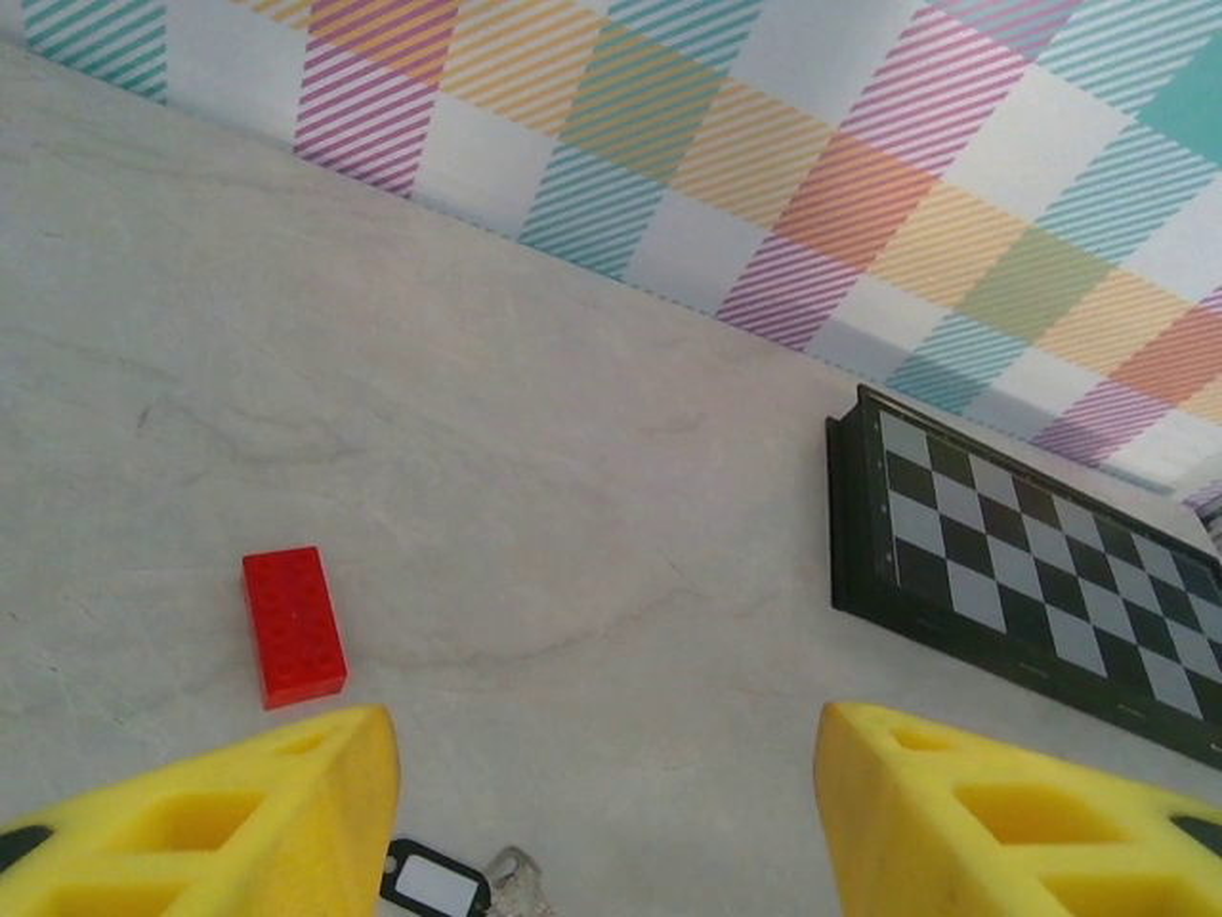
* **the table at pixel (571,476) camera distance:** 17.8 in
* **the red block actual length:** 2.5 in
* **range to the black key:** 11.4 in
